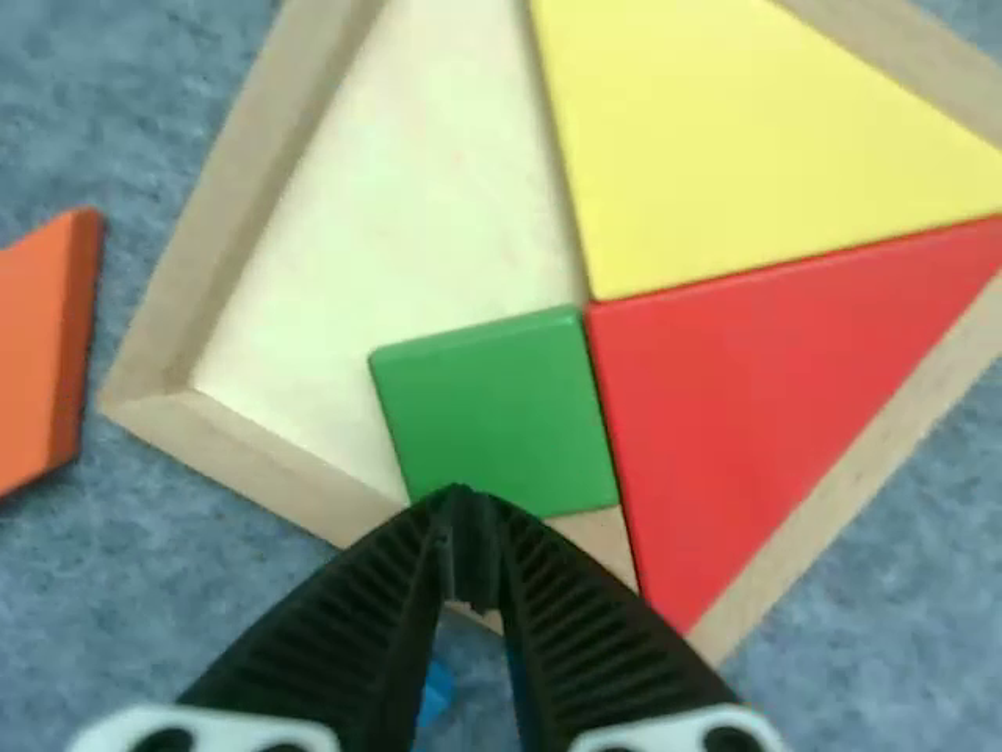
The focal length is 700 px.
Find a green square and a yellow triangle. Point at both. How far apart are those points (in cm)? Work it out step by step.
Green square: pixel (497, 411), depth ≈ 11.6 cm
Yellow triangle: pixel (735, 135), depth ≈ 10.3 cm
Gap across the image ≈ 5.4 cm
Depth gap = 11.6 - 10.3 = 1.3 cm
Distance = √(gap across the image² + depth gap²) = √(5.4² + 1.3²) = 5.6 cm
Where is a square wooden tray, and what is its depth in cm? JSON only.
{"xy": [212, 259], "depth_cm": 11.5}
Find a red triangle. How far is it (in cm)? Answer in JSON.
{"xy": [767, 392], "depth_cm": 11.2}
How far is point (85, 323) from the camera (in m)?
0.124
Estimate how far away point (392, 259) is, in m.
0.118
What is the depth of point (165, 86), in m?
0.116
